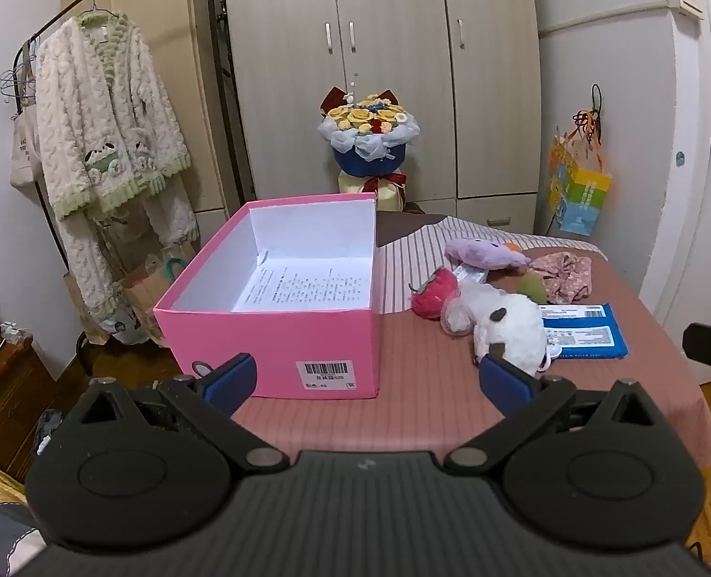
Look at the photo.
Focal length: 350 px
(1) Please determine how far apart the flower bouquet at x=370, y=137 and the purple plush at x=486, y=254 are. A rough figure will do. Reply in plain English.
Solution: From the flower bouquet at x=370, y=137 to the purple plush at x=486, y=254 it is 52 cm.
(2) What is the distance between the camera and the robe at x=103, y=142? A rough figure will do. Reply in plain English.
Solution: The camera sees the robe at x=103, y=142 at a depth of 75 cm.
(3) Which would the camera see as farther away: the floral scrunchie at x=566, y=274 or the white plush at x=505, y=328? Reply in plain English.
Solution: Of the two, the floral scrunchie at x=566, y=274 and the white plush at x=505, y=328, the farther is the floral scrunchie.
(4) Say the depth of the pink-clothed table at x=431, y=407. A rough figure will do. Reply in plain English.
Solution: From the lens, the pink-clothed table at x=431, y=407 is about 31 cm away.
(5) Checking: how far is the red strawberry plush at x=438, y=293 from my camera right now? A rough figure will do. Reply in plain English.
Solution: The estimated depth of the red strawberry plush at x=438, y=293 from the camera is 40 cm.
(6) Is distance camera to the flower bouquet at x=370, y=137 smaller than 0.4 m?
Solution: No
